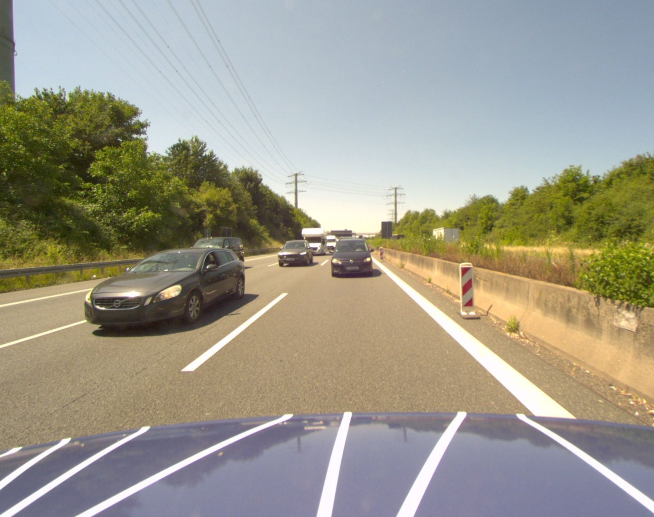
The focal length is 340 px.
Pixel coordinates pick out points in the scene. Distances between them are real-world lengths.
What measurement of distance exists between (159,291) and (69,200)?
94.8ft

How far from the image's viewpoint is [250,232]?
193 ft

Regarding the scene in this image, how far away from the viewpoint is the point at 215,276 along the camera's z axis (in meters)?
7.45

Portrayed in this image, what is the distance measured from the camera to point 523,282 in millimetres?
5902

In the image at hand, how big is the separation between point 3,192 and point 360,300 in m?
23.3

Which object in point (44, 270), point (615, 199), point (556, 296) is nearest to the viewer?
point (556, 296)

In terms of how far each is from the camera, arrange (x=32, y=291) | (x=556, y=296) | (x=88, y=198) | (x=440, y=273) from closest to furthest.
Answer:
(x=556, y=296) < (x=440, y=273) < (x=32, y=291) < (x=88, y=198)

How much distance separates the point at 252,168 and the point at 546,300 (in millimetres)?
77744

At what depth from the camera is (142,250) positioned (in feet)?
87.8

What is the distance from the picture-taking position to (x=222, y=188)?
147ft

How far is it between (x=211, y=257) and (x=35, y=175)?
20.2 m

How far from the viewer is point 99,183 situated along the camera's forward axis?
30262 mm

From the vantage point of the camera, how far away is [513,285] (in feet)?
18.8

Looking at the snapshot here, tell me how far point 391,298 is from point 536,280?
4379 millimetres

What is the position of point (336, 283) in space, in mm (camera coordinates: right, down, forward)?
(429, 960, 12975)

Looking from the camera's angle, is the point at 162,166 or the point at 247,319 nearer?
the point at 247,319

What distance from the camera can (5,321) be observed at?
27.5ft

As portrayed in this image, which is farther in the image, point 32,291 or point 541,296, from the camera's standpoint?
point 32,291

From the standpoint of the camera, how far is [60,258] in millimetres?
16239

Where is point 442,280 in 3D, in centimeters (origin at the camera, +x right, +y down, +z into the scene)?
(354, 66, 1000)

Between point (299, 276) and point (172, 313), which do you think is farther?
point (299, 276)

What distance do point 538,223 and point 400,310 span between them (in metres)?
48.4

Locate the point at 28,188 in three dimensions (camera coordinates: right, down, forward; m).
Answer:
(-18.66, -4.46, 22.38)
